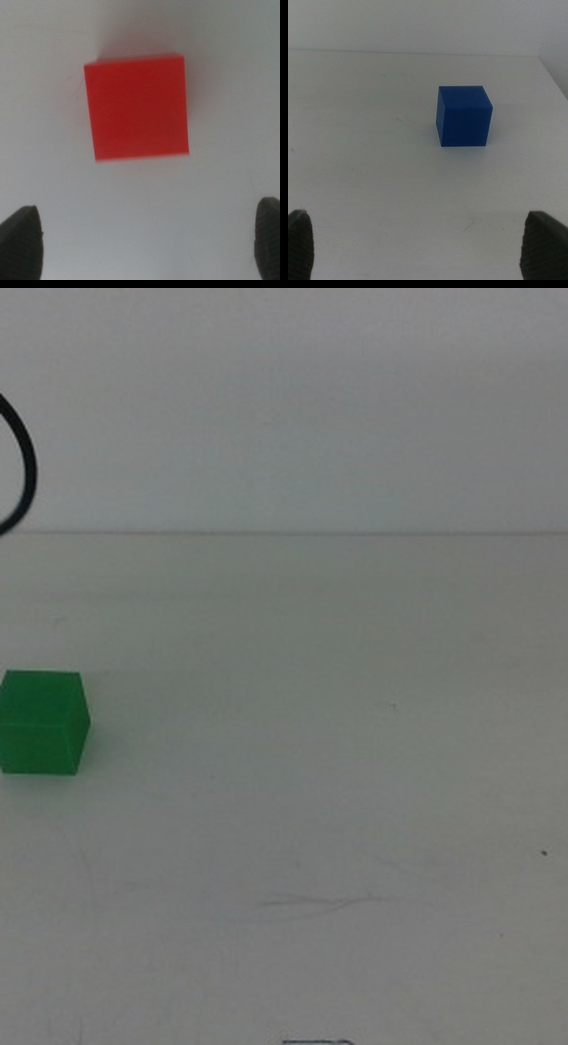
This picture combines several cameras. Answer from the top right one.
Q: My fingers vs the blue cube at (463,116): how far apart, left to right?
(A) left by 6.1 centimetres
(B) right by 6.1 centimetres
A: B
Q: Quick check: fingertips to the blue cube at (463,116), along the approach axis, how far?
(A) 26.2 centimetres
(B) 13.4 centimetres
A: A
